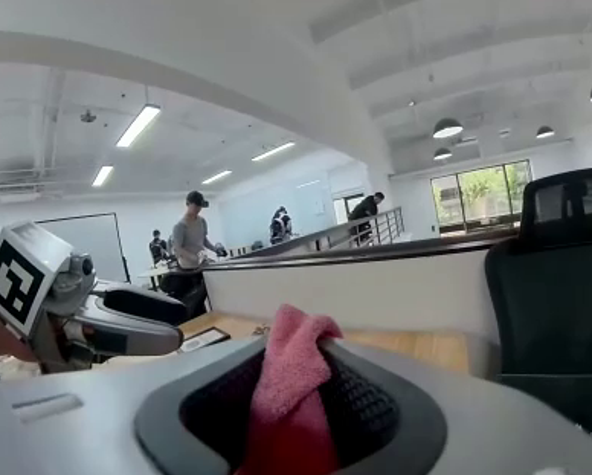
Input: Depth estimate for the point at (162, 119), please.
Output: 145.2 inches
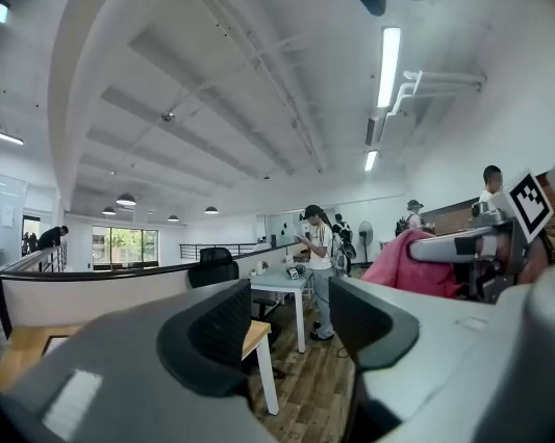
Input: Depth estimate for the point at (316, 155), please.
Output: 155.3 inches
